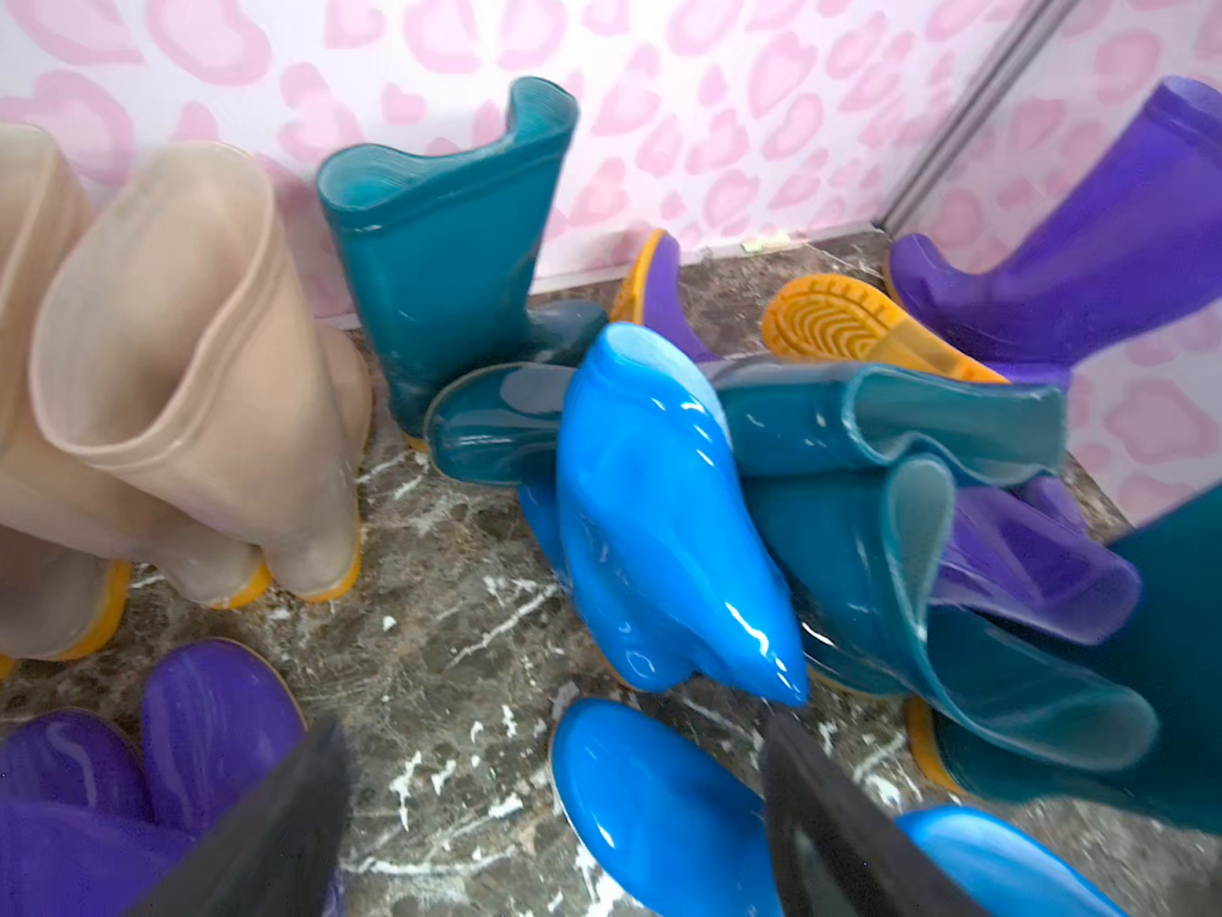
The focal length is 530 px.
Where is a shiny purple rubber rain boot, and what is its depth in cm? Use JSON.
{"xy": [68, 757], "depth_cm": 32.1}
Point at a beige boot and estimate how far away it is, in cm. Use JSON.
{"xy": [183, 263], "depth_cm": 26.9}
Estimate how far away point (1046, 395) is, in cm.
24.4
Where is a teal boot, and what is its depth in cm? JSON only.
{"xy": [435, 223], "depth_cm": 28.5}
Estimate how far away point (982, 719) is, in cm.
20.4
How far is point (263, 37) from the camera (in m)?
0.37
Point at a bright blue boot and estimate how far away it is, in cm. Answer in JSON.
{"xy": [675, 580], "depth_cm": 25.4}
